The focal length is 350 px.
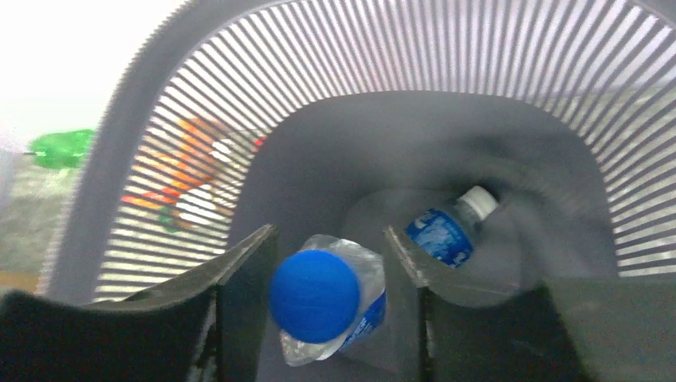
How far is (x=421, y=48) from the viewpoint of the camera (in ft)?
0.617

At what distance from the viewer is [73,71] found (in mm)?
409

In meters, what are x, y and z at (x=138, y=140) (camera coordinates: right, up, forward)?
(-0.102, 0.024, 0.171)

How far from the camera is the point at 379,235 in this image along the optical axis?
1.291 feet

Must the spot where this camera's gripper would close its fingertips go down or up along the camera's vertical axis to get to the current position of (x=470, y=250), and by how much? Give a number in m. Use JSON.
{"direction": "down", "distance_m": 0.040}

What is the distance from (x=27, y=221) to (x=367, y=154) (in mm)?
663

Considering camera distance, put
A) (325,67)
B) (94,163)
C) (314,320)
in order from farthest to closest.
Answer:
(325,67) > (94,163) > (314,320)

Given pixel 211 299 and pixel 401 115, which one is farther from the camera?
pixel 401 115

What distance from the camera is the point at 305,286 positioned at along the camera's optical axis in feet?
0.383

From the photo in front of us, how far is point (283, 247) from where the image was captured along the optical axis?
11.55 inches

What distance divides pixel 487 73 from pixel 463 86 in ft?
0.060

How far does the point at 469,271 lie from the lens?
36.6 cm

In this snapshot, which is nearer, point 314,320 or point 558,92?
point 314,320

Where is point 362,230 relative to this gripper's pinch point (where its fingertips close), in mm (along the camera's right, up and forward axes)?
(27, -29, 250)

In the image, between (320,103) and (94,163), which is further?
(320,103)

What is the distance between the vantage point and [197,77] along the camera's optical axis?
18.9cm

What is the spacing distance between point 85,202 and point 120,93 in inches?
2.10

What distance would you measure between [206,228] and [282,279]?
0.119m

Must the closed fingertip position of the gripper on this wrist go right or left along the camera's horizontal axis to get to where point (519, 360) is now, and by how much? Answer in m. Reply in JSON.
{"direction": "right", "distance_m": 0.027}

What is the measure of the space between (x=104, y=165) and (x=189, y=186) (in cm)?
4.8

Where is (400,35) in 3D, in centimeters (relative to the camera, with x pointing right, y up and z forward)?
(3.0, 8.2, 18.3)

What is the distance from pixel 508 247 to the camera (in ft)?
1.187

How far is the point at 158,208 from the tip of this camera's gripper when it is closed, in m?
0.102

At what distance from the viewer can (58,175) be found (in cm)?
61.7

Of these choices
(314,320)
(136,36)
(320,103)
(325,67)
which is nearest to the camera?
(314,320)

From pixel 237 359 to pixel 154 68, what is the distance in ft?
0.484

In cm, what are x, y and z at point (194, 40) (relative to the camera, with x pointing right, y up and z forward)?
(-7.7, 7.6, 17.6)
